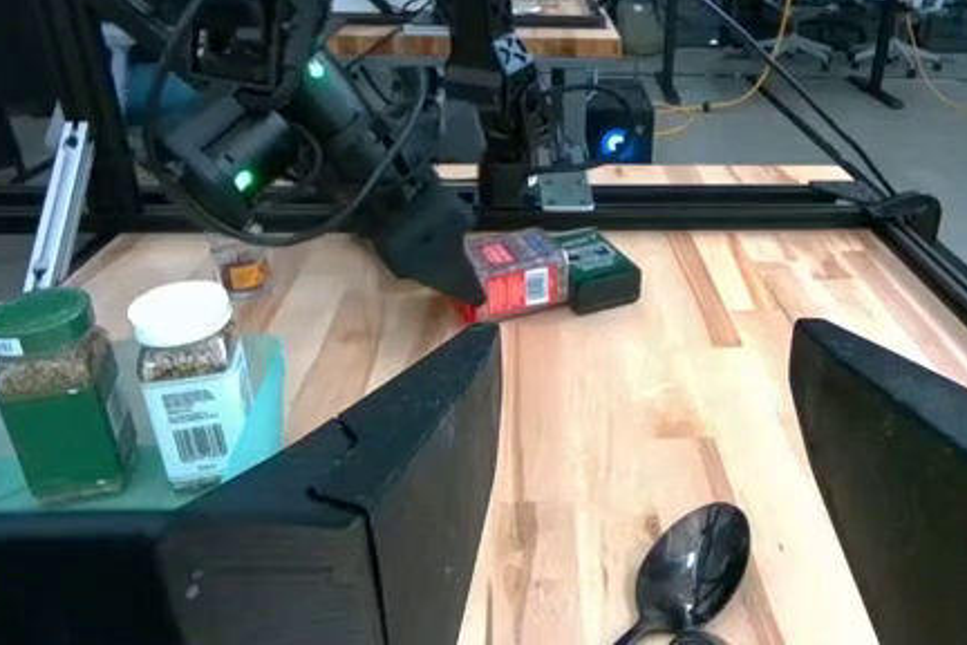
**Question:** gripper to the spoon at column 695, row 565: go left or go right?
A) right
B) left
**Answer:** A

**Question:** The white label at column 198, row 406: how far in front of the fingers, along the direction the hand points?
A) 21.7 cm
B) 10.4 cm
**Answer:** A

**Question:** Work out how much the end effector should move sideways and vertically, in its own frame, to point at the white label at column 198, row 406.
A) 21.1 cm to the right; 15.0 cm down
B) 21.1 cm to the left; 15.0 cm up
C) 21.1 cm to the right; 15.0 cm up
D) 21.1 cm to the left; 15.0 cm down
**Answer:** D

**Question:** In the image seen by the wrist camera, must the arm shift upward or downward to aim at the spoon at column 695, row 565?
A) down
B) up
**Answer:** A

